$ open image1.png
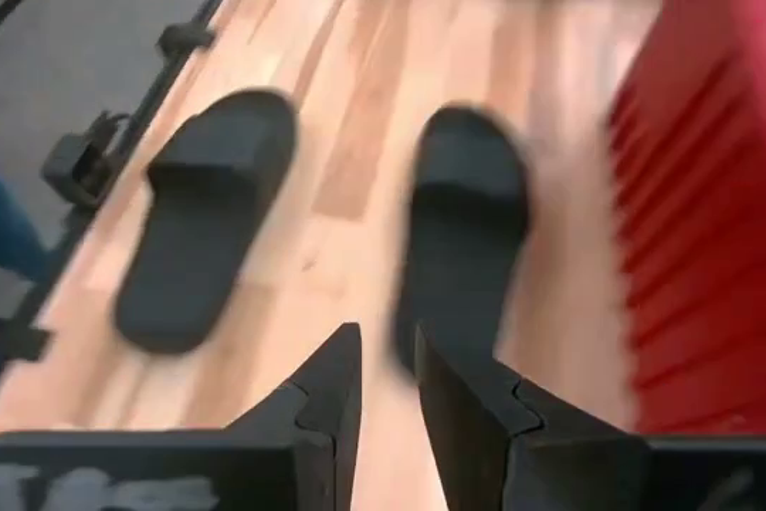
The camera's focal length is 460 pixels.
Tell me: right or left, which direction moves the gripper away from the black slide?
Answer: right
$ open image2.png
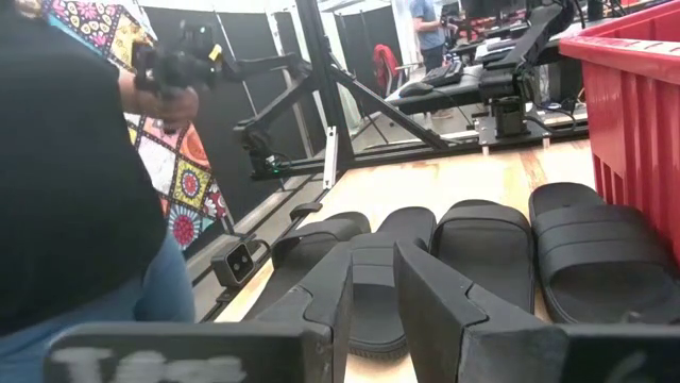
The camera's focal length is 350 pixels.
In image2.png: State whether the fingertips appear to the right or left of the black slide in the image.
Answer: left
